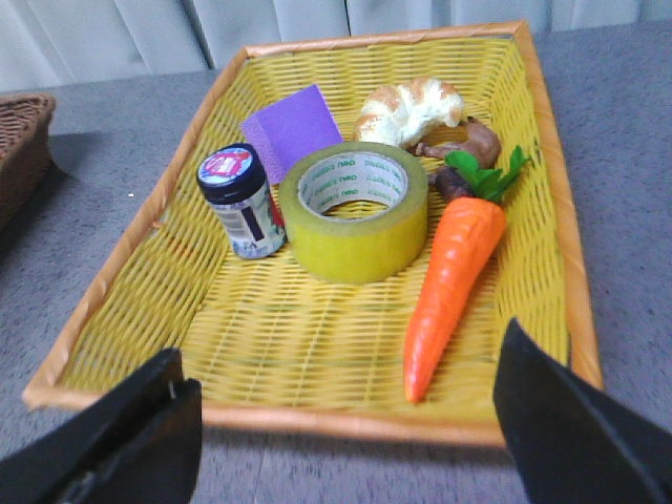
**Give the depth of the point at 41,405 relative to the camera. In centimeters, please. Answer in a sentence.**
That's 27.0 cm.

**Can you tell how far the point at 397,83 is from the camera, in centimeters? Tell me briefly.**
Roughly 51.9 cm.

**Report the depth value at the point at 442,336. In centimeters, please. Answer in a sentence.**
The point at 442,336 sits about 30.5 cm away.

